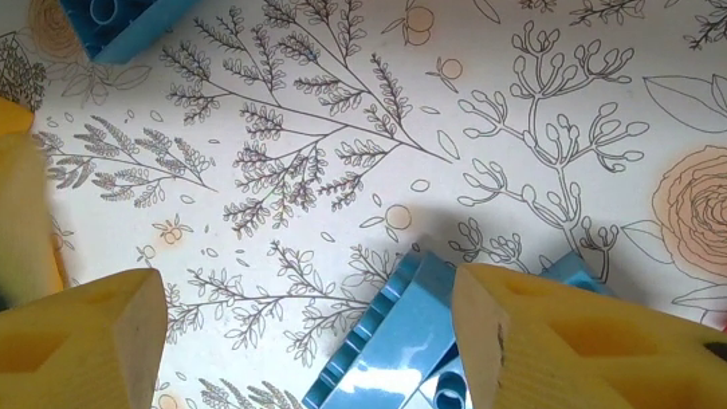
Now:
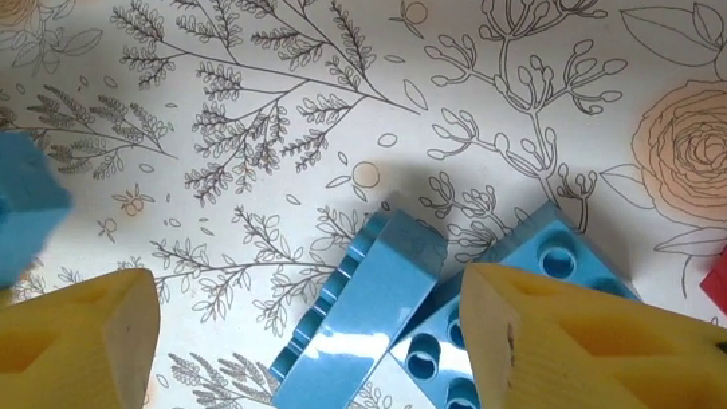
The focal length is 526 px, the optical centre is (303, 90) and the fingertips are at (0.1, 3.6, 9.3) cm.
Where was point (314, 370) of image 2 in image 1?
[348, 404]
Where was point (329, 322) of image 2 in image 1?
[364, 357]
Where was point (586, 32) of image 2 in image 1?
[611, 96]
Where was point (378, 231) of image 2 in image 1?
[413, 272]
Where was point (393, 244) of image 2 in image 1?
[426, 285]
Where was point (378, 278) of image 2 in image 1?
[412, 317]
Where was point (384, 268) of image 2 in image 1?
[417, 308]
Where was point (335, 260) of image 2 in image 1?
[366, 296]
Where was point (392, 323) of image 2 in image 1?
[424, 361]
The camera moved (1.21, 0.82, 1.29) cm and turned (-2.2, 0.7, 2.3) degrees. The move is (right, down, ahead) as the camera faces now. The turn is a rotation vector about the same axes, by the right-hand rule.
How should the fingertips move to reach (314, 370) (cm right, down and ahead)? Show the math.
Match in image 1: (348, 404)
Lens distortion: small
With the camera's turn undone = (348, 404) rotated by (2.2, -0.7, -2.3) degrees = (353, 375)
Parallax in x = 353 − 314 = 39 px
Pixels from centre = 353 − 303 = 50 px
Depth = (focal length × move right − pixels from centre × move ahead) / parallax = (526 × 1.21 − 50 × 1.29) / 39 = (636.46 − 64.5) / 39 = 571.96 / 39 = 14.7 cm
Right of the camera = (x − centre x) × depth / focal length = (314 − 303) × 14.7 / 526 = 0.3 cm
Down from the camera = (y − centre y) × depth / focal length = (370 − 90) × 14.7 / 526 = 7.8 cm
Offset = (right, down, depth) − fingertips = (0.3, 7.8, 14.7) − (0.1, 3.6, 9.3) = (0.2, 4.2, 5.4) cm
Between the fingers? no
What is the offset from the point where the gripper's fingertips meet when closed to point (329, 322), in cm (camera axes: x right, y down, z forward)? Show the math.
Match in image 1: (364, 357)
Lens distortion: small
With the camera's turn undone = (364, 357) rotated by (2.2, -0.7, -2.3) degrees = (366, 329)
Parallax in x = 366 − 329 = 37 px
Pixels from centre = 366 − 303 = 63 px
Depth = (focal length × move right − pixels from centre × move ahead) / parallax = (526 × 1.21 − 63 × 1.29) / 37 = (636.46 − 81.27) / 37 = 555.19 / 37 = 15.0 cm
Right of the camera = (x − centre x) × depth / focal length = (329 − 303) × 15.0 / 526 = 0.7 cm
Down from the camera = (y − centre y) × depth / focal length = (322 − 90) × 15.0 / 526 = 6.6 cm
Offset = (right, down, depth) − fingertips = (0.7, 6.6, 15.0) − (0.1, 3.6, 9.3) = (0.6, 3.0, 5.7) cm
Between the fingers? no
